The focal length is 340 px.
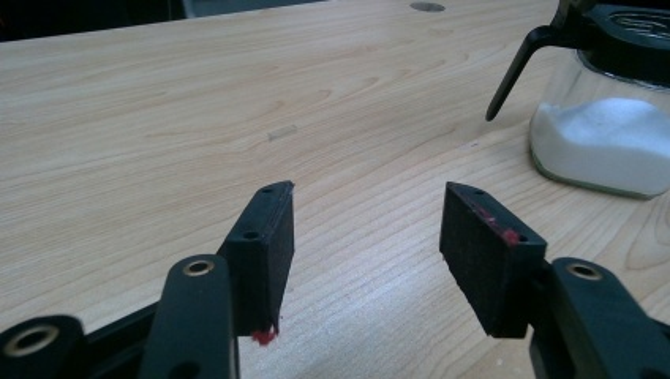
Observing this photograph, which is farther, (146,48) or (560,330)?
(146,48)

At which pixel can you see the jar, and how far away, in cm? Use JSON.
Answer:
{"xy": [604, 133], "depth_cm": 18.2}

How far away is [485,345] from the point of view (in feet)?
0.436

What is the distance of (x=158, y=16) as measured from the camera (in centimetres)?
141.1

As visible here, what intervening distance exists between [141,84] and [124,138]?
0.259 ft

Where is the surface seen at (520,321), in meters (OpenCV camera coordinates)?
(0.040, 0.029, 0.074)

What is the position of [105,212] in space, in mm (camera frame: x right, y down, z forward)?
(-119, 12, 176)

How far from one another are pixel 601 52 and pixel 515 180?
7.7cm

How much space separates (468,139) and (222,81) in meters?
0.203

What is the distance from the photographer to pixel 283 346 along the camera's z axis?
0.426 ft

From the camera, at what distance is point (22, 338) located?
5.2 centimetres

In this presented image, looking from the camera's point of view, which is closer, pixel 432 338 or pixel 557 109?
pixel 432 338

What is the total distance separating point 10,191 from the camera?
185mm

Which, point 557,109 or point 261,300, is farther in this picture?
point 557,109

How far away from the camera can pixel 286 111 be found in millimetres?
256

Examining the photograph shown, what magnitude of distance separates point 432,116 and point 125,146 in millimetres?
213

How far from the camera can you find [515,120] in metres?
0.258

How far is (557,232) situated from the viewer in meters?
0.177
